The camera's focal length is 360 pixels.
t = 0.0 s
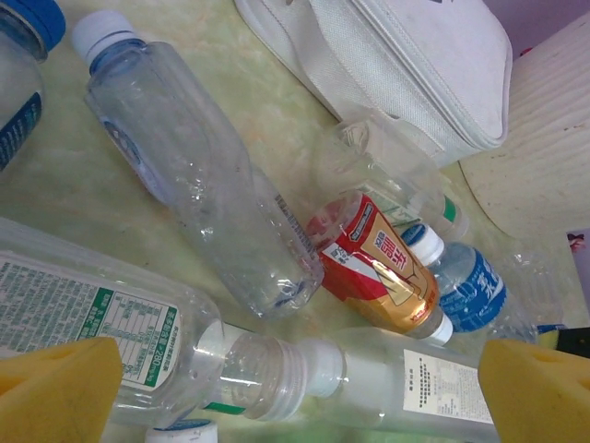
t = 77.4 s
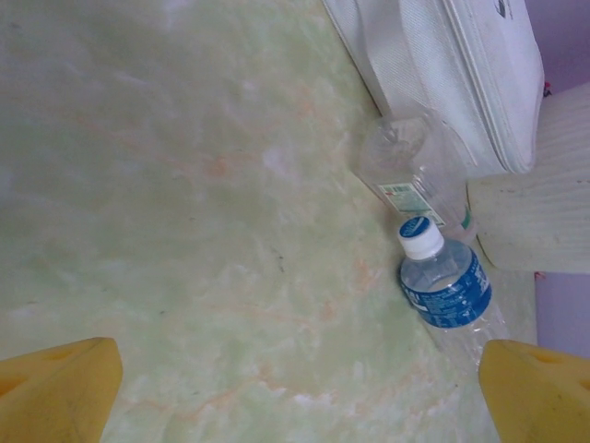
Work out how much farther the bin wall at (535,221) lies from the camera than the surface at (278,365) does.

That's about 19.7 cm.

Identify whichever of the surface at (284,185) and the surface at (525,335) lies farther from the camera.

The more distant is the surface at (525,335).

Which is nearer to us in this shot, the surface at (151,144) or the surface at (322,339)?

That would be the surface at (151,144).

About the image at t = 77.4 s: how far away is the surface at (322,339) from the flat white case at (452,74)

I get 21.4 cm.

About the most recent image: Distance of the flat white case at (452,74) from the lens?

I'd estimate 26.8 cm.

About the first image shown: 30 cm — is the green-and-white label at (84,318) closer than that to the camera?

Yes.

